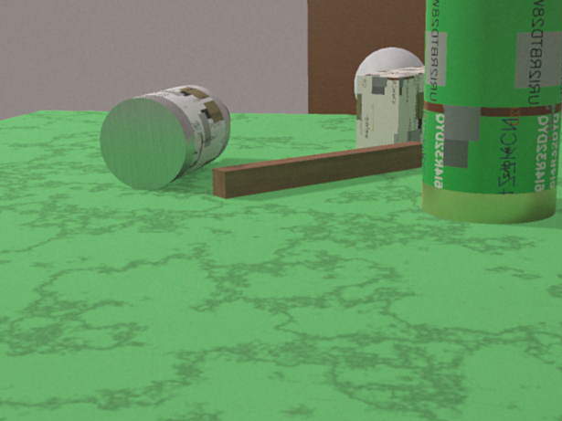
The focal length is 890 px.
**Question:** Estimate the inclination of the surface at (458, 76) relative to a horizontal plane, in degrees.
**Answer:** 90

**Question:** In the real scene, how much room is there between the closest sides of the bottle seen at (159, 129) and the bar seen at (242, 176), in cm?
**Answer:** 2

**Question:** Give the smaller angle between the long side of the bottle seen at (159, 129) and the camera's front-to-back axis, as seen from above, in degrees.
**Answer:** 16

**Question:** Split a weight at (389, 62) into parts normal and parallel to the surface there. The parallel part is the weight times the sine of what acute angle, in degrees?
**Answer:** 48

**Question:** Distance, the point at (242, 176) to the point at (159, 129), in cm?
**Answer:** 6

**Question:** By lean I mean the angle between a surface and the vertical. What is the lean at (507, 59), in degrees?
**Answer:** 0

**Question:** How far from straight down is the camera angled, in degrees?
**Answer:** 77

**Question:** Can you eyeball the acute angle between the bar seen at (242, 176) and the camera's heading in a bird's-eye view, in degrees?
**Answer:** 54

